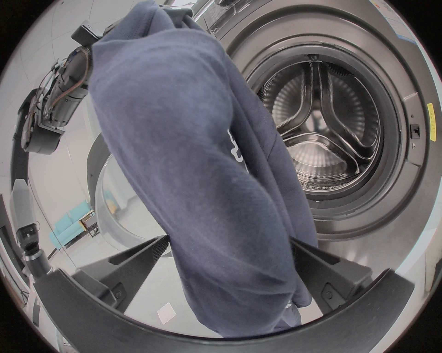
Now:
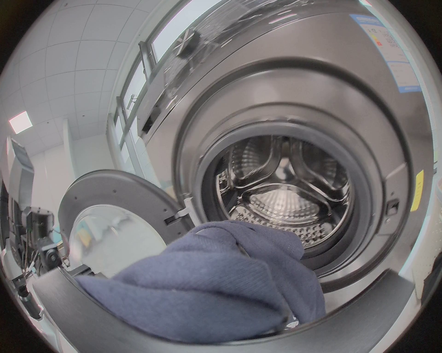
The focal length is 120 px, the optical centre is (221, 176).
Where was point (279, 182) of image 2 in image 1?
[310, 132]
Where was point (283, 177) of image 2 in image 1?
[313, 129]
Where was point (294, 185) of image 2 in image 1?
[323, 136]
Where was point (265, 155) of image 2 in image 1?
[296, 104]
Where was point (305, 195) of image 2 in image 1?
[334, 149]
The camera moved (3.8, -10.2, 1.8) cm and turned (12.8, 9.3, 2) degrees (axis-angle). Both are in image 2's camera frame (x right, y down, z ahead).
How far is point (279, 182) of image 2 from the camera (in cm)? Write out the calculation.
In image 1: (310, 132)
Lens distortion: too large to triangulate
Estimated depth ~ 43.1 cm
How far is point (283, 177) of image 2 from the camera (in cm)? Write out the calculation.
In image 1: (313, 129)
Lens distortion: too large to triangulate
Estimated depth ~ 41.3 cm
